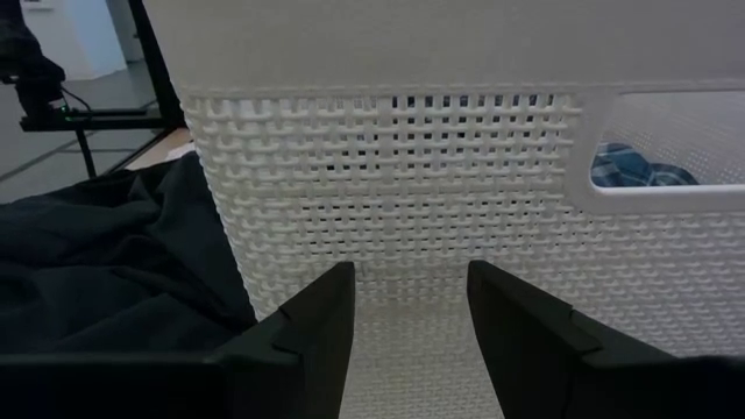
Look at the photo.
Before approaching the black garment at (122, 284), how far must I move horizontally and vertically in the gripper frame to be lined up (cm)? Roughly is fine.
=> 15 centimeters left; 6 centimeters down
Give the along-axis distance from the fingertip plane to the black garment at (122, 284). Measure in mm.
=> 87 millimeters
